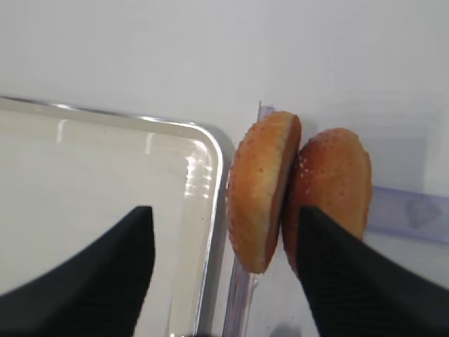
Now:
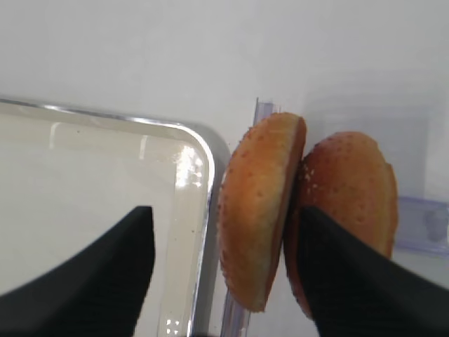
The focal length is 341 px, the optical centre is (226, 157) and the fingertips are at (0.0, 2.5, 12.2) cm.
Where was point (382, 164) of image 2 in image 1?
[361, 152]
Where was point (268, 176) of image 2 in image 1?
[268, 158]
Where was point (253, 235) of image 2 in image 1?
[255, 203]
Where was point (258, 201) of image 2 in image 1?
[259, 177]
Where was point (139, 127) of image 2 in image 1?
[151, 125]
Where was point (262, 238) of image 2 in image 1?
[262, 205]
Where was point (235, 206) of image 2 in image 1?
[241, 181]
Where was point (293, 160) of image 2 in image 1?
[289, 149]
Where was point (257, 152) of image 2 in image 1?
[260, 139]
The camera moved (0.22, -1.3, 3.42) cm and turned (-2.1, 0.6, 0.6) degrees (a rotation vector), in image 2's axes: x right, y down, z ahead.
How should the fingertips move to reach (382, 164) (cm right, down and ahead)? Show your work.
Same point in image 1: (361, 152)
Lens distortion: small
Corrected for the turn = (361, 152) rotated by (2.1, -0.6, -0.6) degrees = (357, 138)
Parallax in y = 138 - 164 = -26 px
Pixels from centre = 138 - 157 = -19 px
Depth = (focal length × move down - pixels from centre × move ahead) / parallax = (341 × (-1.3) - (-19) × 3.42) / (-26) = (-443.3 - (-64.98)) / (-26) = -378.32 / (-26) = 14.6 cm
Right of the camera = (x - centre x) × depth / focal length = (382 - 226) × 14.6 / 341 = 6.7 cm
Down from the camera = (y - centre y) × depth / focal length = (164 - 157) × 14.6 / 341 = 0.3 cm
Offset = (right, down, depth) - fingertips = (6.7, 0.3, 14.6) - (0.0, 2.5, 12.2) = (6.7, -2.2, 2.4) cm
Between the fingers? no
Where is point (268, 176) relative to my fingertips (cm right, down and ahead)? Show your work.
Same point in image 1: (268, 158)
Lens distortion: small
Corrected for the turn = (268, 158) rotated by (2.1, -0.6, -0.6) degrees = (264, 145)
Parallax in y = 145 - 176 = -31 px
Pixels from centre = 145 - 157 = -12 px
Depth = (focal length × move down - pixels from centre × move ahead) / parallax = (341 × (-1.3) - (-12) × 3.42) / (-31) = (-443.3 - (-41.04)) / (-31) = -402.26 / (-31) = 13.0 cm
Right of the camera = (x - centre x) × depth / focal length = (268 - 226) × 13.0 / 341 = 1.6 cm
Down from the camera = (y - centre y) × depth / focal length = (176 - 157) × 13.0 / 341 = 0.7 cm
Offset = (right, down, depth) - fingertips = (1.6, 0.7, 13.0) - (0.0, 2.5, 12.2) = (1.6, -1.8, 0.8) cm
Between the fingers? maybe
